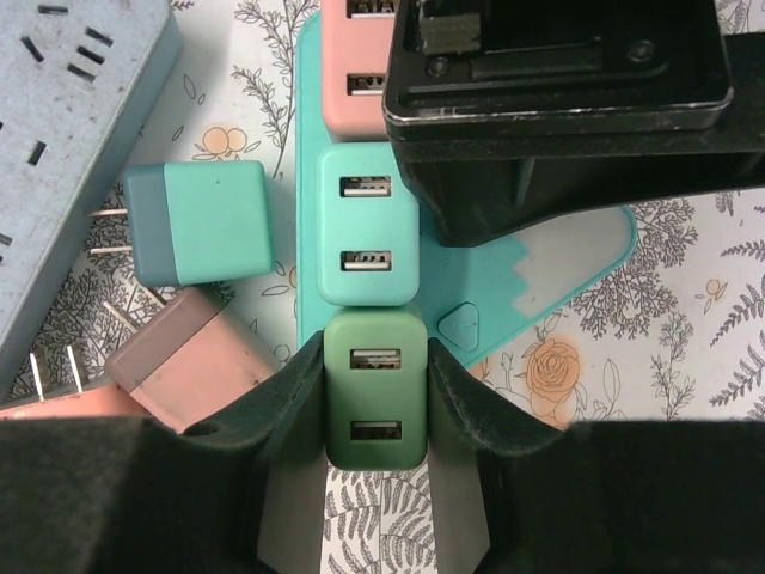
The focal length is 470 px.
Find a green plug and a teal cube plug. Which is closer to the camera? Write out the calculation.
Green plug: at (375, 347), depth ≈ 11.7 cm
Teal cube plug: at (197, 214), depth ≈ 15.5 cm
Compare the depths: 11.7 < 15.5
Closer: green plug
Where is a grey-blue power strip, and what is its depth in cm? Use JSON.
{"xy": [86, 62], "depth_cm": 14.7}
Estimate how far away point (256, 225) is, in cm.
15.5
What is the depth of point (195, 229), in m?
0.155
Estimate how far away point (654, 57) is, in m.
0.069
